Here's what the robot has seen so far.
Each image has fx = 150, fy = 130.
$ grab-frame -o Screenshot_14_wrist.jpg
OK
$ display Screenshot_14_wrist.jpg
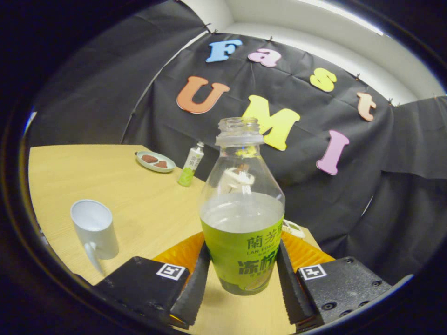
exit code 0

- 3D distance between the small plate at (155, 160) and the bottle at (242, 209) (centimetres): 75.1
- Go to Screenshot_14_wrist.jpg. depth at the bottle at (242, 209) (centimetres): 8.8
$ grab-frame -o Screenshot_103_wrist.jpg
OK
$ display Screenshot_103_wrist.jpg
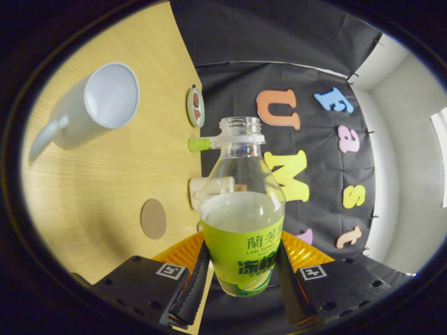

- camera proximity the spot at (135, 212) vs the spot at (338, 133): spot at (135, 212)
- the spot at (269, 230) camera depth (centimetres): 8.3
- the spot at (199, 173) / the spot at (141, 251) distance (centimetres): 61.6
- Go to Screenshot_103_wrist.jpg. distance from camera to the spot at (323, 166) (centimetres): 80.8
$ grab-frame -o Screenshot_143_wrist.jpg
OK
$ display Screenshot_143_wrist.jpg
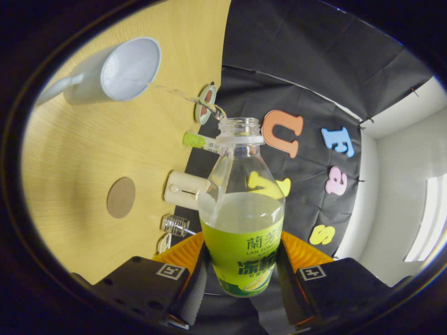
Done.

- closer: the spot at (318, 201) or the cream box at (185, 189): cream box at (185, 189)
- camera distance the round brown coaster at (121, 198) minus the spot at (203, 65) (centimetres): -19.0
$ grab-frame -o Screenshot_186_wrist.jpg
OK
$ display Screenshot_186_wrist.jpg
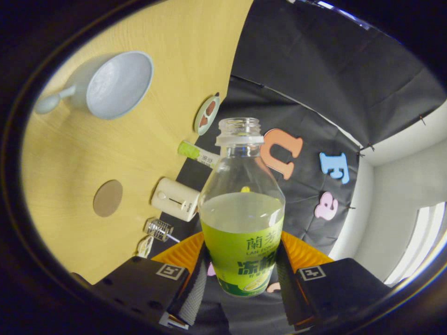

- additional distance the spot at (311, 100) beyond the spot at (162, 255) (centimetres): 75.3
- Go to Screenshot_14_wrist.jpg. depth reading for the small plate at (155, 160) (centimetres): 73.6
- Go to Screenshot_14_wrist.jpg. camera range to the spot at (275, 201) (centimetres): 9.3
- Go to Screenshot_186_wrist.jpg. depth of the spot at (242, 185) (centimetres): 9.3
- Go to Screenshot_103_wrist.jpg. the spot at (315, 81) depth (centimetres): 82.9
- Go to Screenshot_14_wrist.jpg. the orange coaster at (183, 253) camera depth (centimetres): 9.7
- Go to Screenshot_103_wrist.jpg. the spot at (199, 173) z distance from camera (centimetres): 82.0
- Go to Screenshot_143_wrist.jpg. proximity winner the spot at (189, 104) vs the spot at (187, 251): spot at (187, 251)
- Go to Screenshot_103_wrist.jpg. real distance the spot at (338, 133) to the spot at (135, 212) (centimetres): 119.2
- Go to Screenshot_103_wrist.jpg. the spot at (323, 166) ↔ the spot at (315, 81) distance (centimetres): 80.3
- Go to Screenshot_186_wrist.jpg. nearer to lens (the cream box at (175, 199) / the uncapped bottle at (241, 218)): uncapped bottle
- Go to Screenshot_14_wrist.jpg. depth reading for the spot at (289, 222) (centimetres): 64.7
